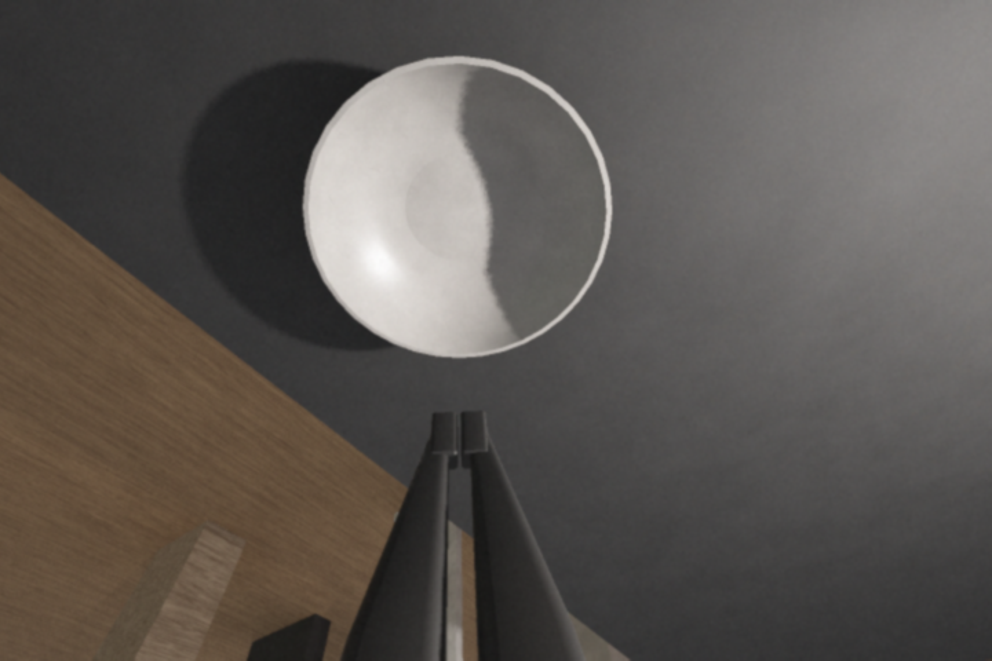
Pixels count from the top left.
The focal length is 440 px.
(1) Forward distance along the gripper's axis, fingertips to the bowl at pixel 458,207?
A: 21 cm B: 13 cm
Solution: A
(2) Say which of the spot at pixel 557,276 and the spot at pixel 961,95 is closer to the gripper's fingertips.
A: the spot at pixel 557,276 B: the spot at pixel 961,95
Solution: A
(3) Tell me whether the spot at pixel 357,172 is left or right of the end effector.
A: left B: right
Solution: A
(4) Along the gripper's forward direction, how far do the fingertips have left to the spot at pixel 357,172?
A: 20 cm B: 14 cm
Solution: A
